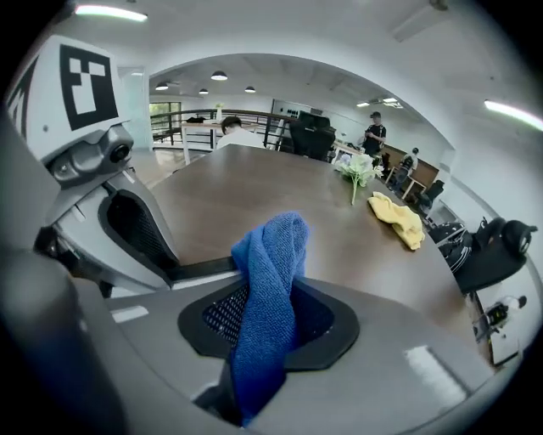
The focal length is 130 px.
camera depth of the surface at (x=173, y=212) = 173 mm.
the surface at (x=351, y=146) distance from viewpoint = 2494 mm.
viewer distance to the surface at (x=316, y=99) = 3653 mm.
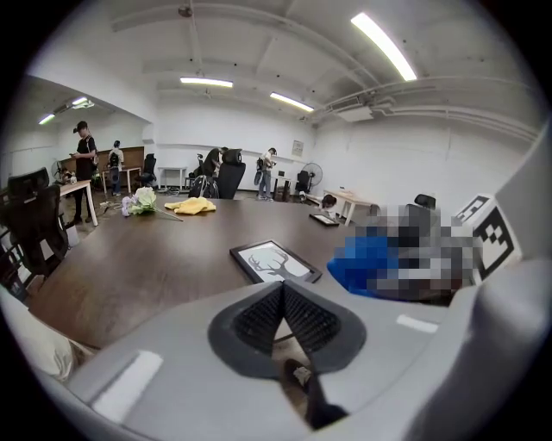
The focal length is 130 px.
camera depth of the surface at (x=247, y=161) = 4104 mm.
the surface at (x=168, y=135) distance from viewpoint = 2843 mm.
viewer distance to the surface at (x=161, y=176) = 3192 mm.
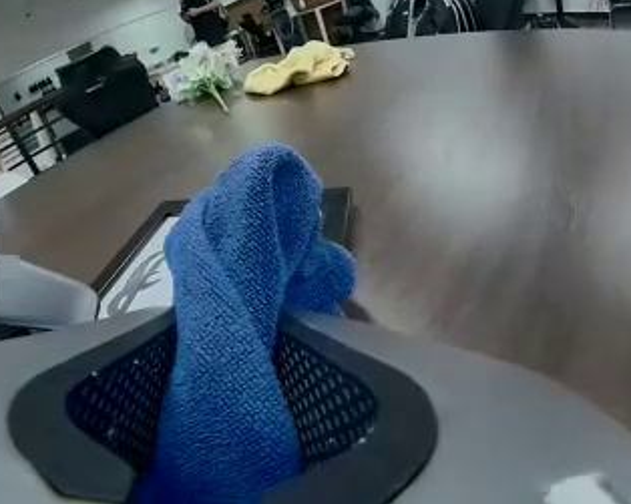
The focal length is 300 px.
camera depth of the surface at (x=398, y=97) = 296 mm.
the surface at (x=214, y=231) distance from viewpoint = 97 mm.
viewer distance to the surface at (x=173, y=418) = 87 mm.
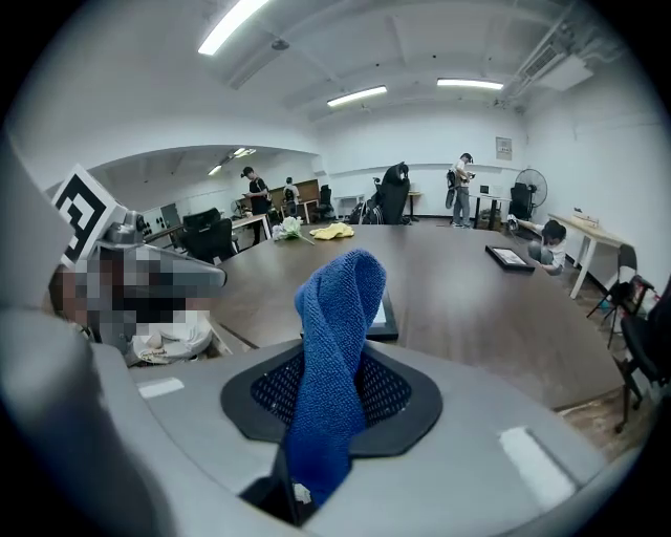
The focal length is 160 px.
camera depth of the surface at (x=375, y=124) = 3310 mm.
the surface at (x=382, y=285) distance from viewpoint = 106 mm.
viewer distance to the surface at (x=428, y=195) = 3565 mm.
